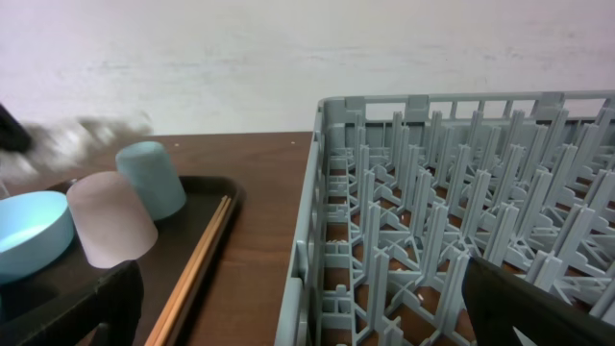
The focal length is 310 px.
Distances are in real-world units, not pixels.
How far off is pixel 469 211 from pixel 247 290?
0.230 m

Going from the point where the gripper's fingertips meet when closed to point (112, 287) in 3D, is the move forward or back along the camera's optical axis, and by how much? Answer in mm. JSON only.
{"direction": "back", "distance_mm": 20}

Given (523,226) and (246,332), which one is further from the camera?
(523,226)

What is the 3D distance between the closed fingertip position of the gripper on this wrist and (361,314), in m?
0.181

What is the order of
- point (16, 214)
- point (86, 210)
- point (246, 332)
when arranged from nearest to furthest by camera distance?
point (246, 332)
point (86, 210)
point (16, 214)

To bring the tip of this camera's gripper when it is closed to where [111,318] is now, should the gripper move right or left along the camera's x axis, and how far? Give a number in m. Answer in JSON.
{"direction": "left", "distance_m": 0.045}

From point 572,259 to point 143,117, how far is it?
2.304 feet

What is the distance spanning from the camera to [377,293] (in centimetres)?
22.3

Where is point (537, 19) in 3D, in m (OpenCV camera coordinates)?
(0.374, -0.244, 0.496)

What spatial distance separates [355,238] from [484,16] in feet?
1.429

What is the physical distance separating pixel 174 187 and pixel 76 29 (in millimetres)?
405

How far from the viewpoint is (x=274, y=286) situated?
29.6 centimetres

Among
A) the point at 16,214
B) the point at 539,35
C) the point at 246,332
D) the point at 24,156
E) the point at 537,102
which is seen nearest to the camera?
the point at 24,156

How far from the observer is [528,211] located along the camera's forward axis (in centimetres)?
30.6

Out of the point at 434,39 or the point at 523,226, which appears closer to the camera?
the point at 523,226

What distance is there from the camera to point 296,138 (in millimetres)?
593

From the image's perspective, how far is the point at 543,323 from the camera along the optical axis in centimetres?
6.2

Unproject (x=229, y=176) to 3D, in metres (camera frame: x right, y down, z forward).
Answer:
(-0.117, 0.007, 0.484)

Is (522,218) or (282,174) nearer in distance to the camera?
(522,218)

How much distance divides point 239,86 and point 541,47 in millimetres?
524

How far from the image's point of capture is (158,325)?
10.13 inches

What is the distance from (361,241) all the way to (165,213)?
0.250 m

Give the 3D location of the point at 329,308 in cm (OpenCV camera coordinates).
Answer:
(2.0, 11.4, 25.9)

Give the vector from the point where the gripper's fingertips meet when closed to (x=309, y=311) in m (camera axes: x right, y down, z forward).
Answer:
(0.004, 0.060, 0.116)

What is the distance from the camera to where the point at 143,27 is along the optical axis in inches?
21.62

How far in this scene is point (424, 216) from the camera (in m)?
0.318

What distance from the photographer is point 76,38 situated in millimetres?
568
